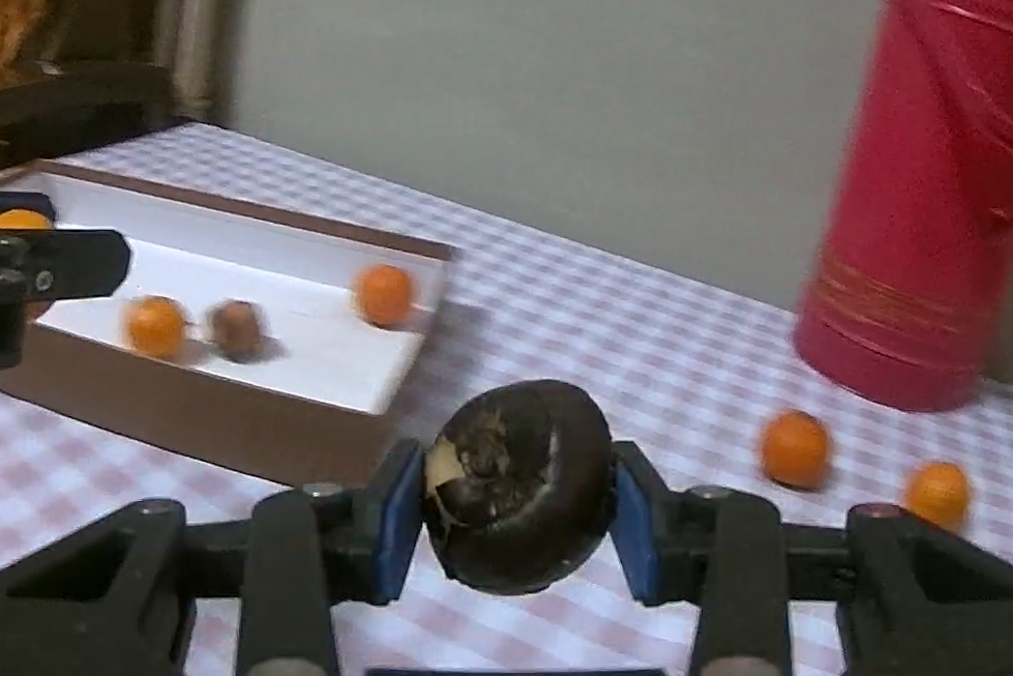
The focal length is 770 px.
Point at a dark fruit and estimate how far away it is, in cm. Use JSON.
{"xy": [520, 491], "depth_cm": 12.4}
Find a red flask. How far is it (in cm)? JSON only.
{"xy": [975, 108], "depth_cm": 37.1}
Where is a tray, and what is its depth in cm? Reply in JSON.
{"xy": [296, 416], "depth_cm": 29.9}
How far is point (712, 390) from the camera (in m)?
0.467
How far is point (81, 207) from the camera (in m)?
0.504
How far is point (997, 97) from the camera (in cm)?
40.8
